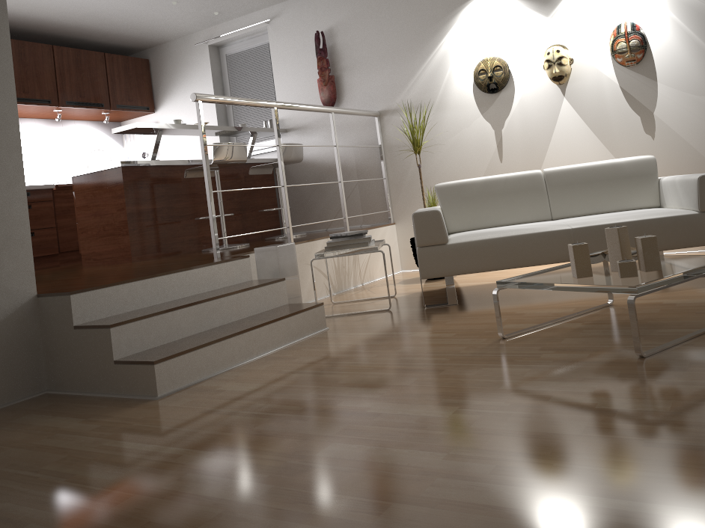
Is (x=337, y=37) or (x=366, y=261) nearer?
(x=366, y=261)

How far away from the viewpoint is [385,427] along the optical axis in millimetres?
2049

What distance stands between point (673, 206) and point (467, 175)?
1.92m

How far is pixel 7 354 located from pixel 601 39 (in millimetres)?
4432

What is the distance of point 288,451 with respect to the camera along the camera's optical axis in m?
1.97

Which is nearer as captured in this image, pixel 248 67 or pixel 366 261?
pixel 366 261

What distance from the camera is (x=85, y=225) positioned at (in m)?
5.38

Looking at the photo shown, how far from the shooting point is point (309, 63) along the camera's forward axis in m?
6.28

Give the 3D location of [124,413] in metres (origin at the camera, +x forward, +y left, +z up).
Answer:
(2.60, 0.86, -0.56)

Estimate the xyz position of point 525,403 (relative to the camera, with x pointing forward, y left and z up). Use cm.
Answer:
(208, -53, -42)

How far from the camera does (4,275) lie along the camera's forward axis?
2.99 meters

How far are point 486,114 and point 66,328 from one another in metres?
3.73

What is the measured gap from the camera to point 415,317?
3740 millimetres

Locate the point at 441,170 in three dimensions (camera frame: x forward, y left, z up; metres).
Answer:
(5.71, -0.78, 0.82)

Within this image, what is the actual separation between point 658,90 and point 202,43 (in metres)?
4.70

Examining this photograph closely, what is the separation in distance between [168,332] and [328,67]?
3.81m

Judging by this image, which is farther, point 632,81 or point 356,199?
point 356,199

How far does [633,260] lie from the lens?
2566 millimetres

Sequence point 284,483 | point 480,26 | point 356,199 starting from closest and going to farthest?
point 284,483
point 480,26
point 356,199

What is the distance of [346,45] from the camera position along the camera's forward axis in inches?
238

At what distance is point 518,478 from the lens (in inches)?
62.5

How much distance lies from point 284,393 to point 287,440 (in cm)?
52

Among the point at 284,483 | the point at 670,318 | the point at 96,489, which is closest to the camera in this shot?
the point at 284,483
